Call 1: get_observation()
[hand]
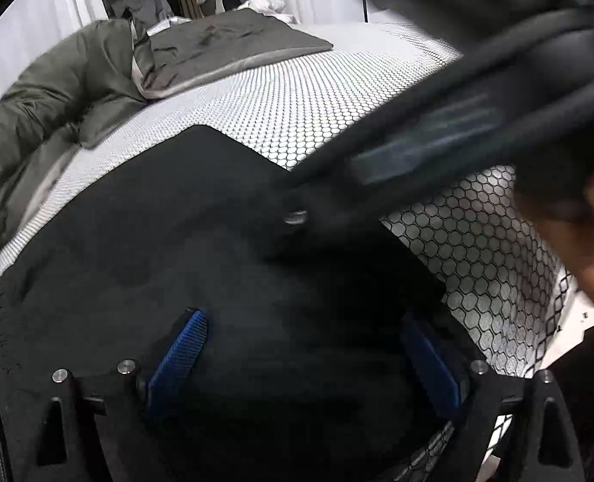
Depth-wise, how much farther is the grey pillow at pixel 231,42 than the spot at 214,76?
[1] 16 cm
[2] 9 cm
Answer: 2
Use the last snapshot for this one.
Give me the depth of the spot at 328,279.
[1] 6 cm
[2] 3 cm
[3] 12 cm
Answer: 3
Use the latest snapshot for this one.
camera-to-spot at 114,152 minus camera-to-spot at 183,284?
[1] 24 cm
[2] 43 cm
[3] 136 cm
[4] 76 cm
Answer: 1
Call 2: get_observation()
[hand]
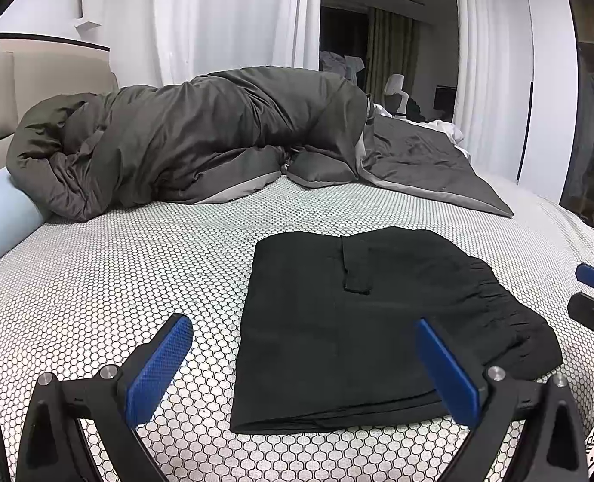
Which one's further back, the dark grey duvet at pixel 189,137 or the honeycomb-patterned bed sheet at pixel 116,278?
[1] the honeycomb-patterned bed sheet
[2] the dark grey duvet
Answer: 2
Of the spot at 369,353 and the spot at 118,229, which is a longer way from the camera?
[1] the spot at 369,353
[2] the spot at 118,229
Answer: 2
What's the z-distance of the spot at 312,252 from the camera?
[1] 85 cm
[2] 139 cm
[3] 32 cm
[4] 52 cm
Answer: 3
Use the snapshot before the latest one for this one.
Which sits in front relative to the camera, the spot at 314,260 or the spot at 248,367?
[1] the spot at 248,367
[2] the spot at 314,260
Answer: 1
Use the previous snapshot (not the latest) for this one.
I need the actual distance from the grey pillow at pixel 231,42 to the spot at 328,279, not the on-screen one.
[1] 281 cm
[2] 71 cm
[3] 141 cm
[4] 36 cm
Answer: 2
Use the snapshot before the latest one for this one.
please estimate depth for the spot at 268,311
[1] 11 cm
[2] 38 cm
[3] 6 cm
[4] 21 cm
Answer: 1
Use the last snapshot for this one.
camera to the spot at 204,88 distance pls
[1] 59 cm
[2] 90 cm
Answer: 1
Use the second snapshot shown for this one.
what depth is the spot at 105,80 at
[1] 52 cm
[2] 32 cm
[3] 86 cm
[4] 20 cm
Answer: 3
